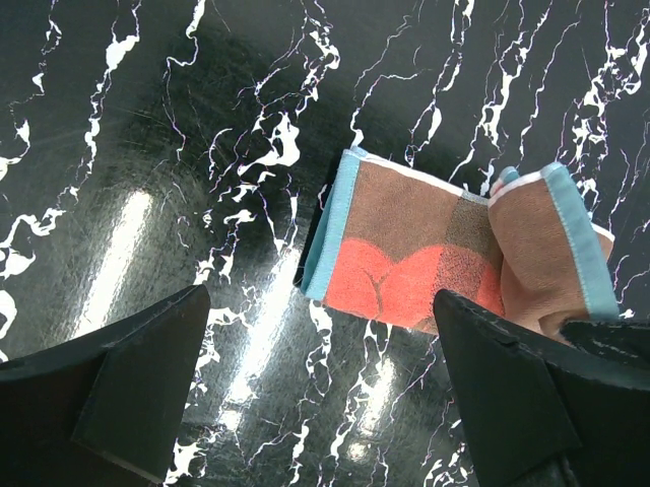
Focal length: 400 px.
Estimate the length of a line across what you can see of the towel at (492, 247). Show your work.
Actual span ≈ 19.0 cm
Edges: (315, 233), (607, 256)
Span in pixels = sqrt((607 - 315)^2 + (256 - 233)^2) = 293 px
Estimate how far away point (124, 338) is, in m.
0.090
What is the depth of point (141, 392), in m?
0.095
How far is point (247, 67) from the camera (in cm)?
28.6
